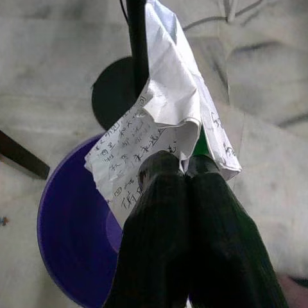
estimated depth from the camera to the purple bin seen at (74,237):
44.9cm.
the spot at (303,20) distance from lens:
88.6cm.
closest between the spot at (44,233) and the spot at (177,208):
The spot at (177,208).
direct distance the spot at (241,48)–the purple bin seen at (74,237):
75.7cm.
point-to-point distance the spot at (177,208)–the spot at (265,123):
78.6cm.
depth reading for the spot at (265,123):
76.8cm.
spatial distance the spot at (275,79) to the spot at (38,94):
74.0cm.
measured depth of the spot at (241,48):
84.1cm.
